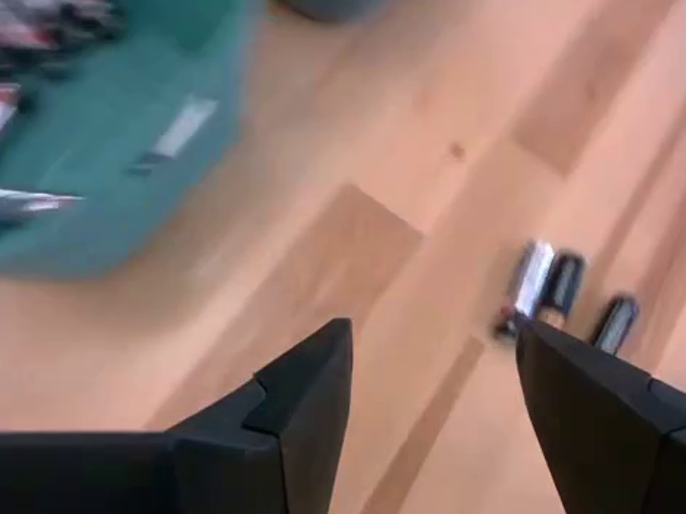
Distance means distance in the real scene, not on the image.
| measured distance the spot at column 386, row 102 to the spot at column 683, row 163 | 175 millimeters. |
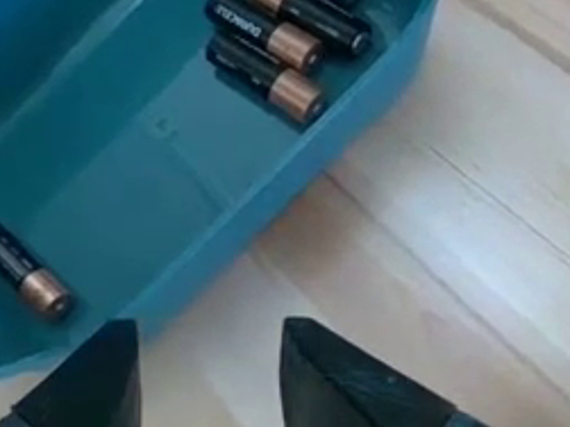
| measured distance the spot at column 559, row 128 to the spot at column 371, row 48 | 66 millimeters. |
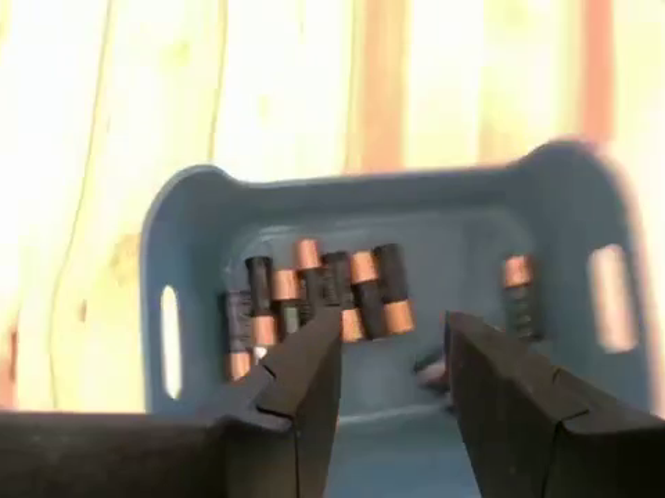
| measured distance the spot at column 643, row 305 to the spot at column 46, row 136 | 313 millimeters. |
